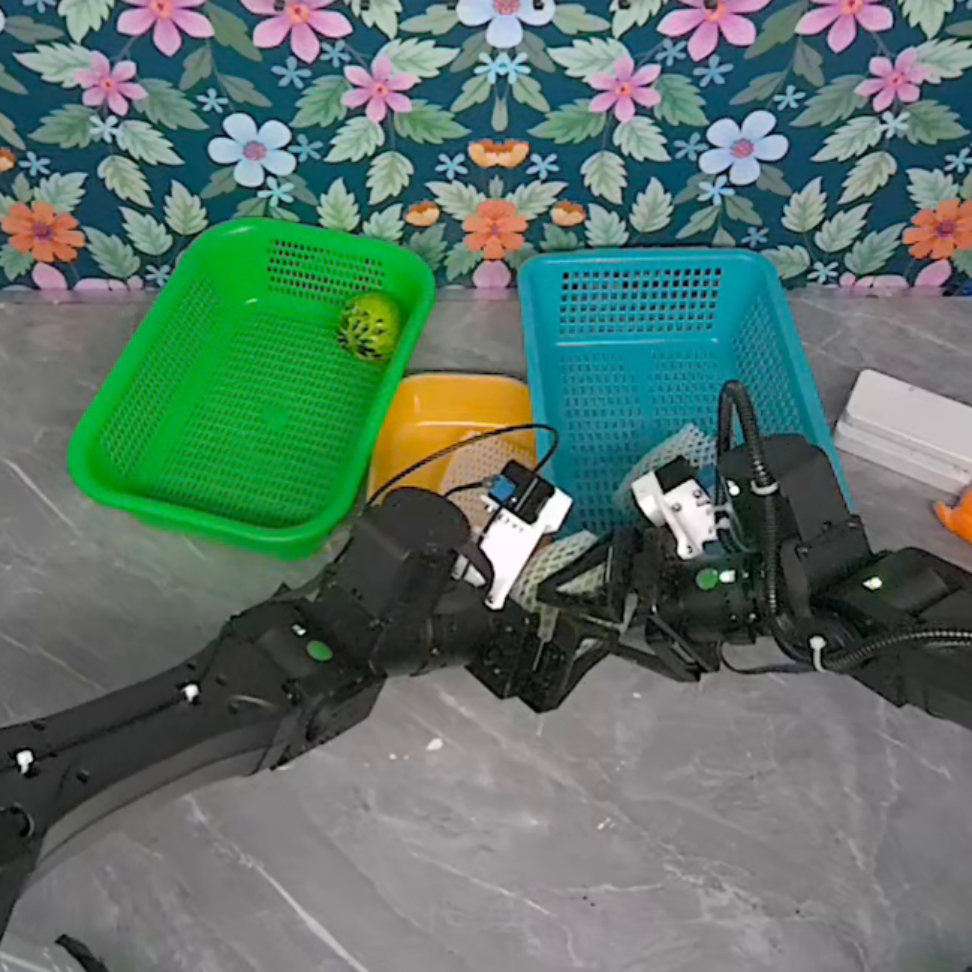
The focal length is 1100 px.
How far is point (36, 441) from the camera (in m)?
1.110
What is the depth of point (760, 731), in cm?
91.8
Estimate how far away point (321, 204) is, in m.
1.171
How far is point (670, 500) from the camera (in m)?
0.801
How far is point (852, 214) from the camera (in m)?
1.188
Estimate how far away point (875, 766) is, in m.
0.898
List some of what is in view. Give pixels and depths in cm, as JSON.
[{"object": "dark speckled custard apple", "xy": [367, 328], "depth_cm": 111.1}, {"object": "green plastic basket", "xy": [240, 414], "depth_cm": 111.7}]
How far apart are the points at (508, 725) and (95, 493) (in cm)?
41.1
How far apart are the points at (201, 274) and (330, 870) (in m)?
0.603
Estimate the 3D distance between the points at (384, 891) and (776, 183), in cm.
79.0
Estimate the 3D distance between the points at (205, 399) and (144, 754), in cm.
64.6
